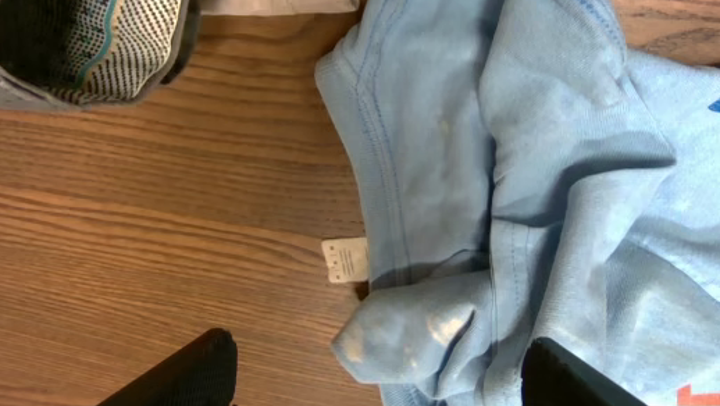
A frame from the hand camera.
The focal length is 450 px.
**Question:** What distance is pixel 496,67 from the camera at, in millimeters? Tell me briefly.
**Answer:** In camera coordinates, pixel 496,67 has a depth of 177 millimeters.

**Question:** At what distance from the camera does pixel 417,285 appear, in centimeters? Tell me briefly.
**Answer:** Pixel 417,285 sits 22.0 centimeters from the camera.

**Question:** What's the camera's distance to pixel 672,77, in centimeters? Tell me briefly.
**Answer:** Measured from the camera, pixel 672,77 is 16.9 centimeters away.

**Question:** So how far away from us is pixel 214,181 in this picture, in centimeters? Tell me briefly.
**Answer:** Pixel 214,181 appears at a camera distance of 23.8 centimeters.

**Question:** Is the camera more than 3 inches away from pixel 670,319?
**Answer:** yes

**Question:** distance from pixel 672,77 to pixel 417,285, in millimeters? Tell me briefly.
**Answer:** A straight line from pixel 672,77 to pixel 417,285 would be 140 millimeters long.

